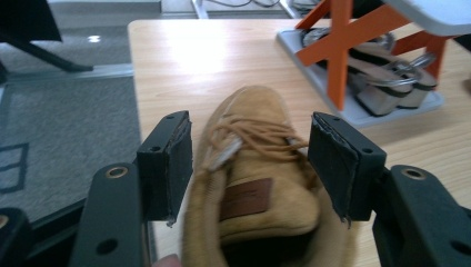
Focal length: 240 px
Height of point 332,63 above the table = 2.2 inches.
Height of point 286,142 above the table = 3.7 inches.
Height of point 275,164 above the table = 3.8 inches.
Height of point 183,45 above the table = 0.0 inches.
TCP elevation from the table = 7.0 inches.
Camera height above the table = 10.2 inches.
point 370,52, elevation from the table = 1.3 inches.
